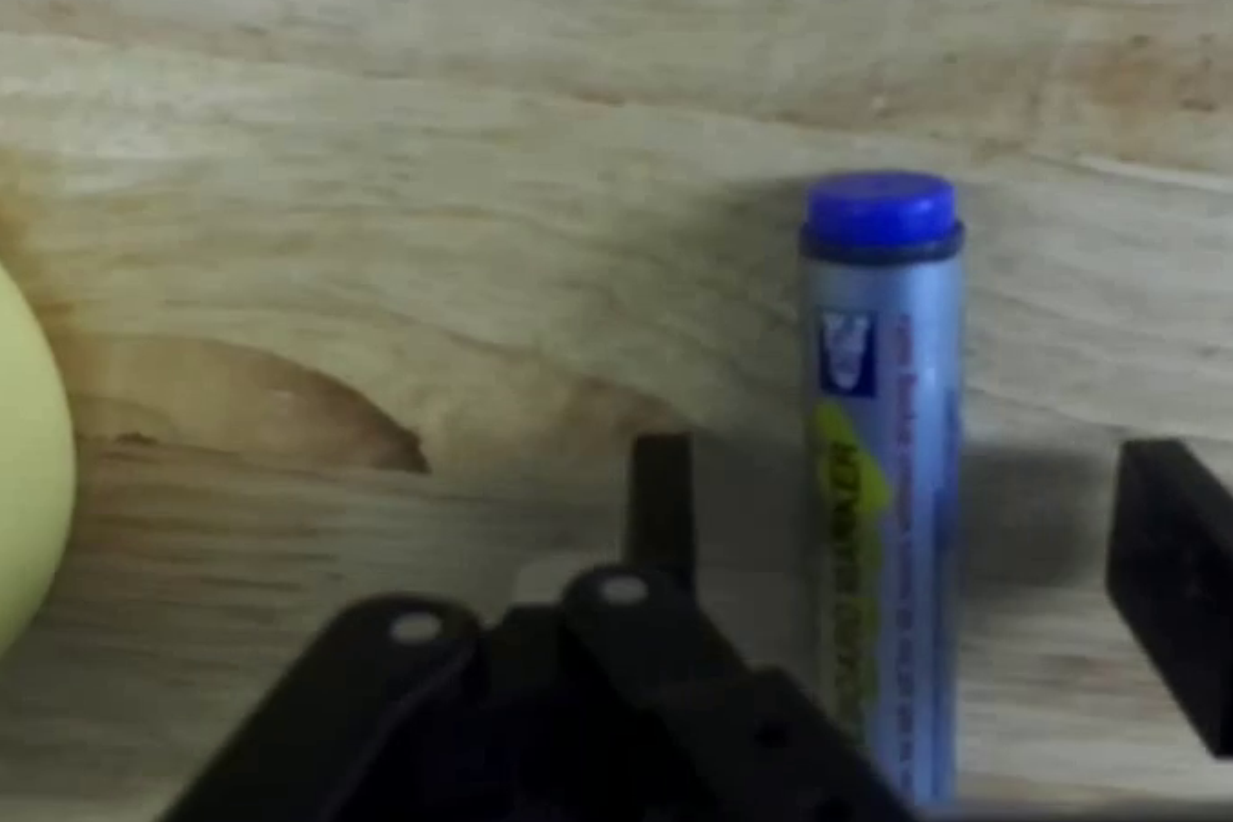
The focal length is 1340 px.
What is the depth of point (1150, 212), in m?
0.16
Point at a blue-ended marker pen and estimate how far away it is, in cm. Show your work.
Pixel: (880, 214)
Edges: (813, 488), (957, 488)
Size in the image = 957 - 813 = 144 px
True size ~ 1.7 cm
Depth = focal length * true size / size in the image = 1340 * 1.7 / 144 = 15.8 cm
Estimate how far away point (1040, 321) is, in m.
0.17
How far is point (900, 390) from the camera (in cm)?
15.0
